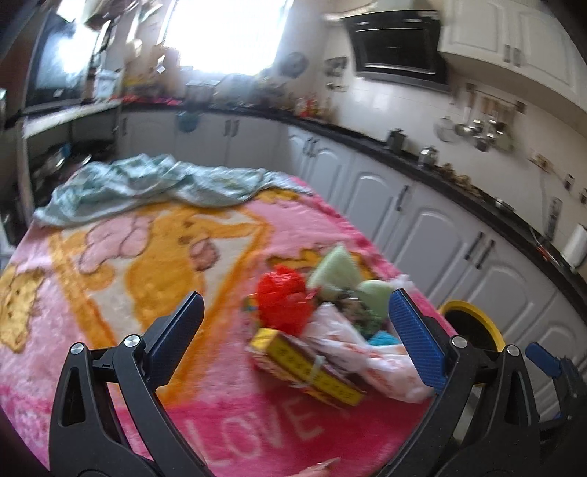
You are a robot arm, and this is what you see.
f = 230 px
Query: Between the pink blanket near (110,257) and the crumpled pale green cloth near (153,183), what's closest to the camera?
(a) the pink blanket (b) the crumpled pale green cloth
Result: a
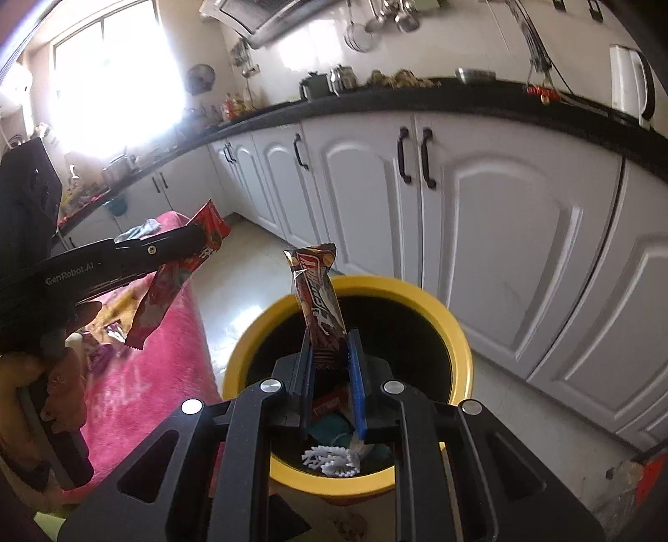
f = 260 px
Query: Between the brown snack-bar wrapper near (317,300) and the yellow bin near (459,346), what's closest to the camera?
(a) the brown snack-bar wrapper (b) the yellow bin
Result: a
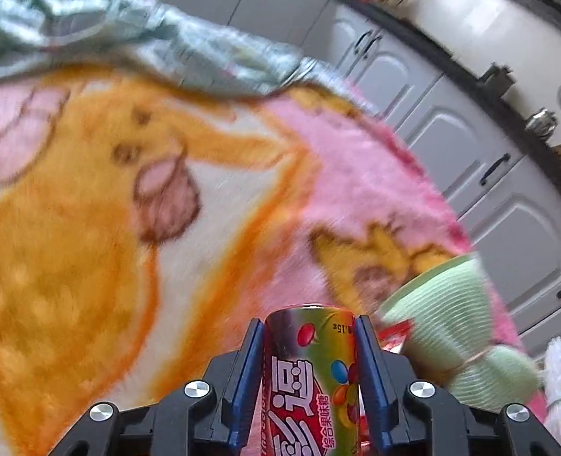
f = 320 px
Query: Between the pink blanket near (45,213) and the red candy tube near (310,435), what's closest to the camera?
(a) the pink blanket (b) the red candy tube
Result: b
